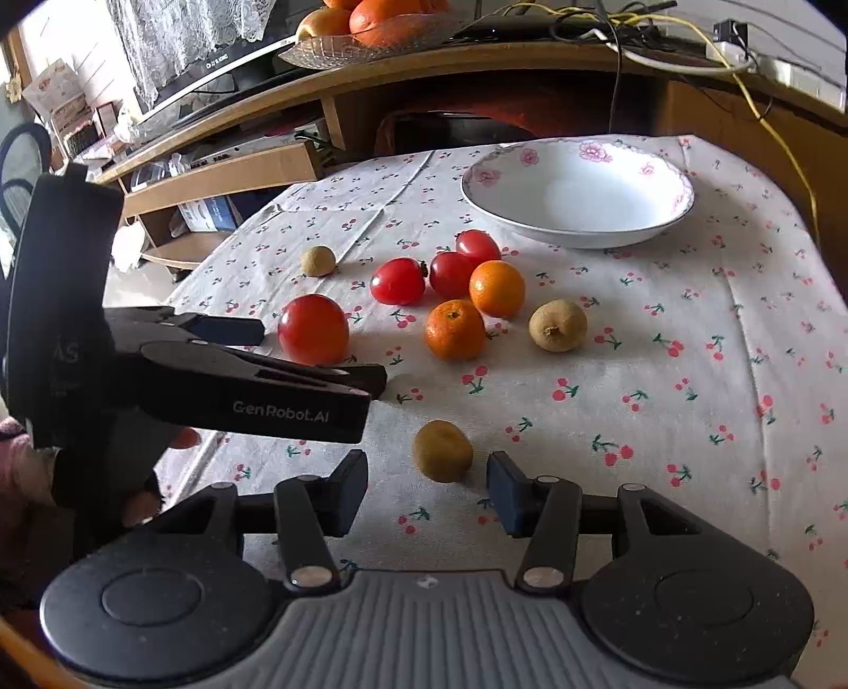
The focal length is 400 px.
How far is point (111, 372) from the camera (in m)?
0.09
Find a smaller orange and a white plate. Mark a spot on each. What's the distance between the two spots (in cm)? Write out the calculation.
Smaller orange: at (496, 288), depth: about 20.8 cm
White plate: at (566, 192), depth: about 29.8 cm
Gap in the image plane: about 13.4 cm
Depth gap = 29.8 - 20.8 = 9.0 cm
Straight-line distance = sqrt(gap in the image plane^2 + depth gap^2) = sqrt(13.4^2 + 9.0^2) = 16.1 cm
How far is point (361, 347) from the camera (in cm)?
23.5
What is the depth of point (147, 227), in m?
0.81
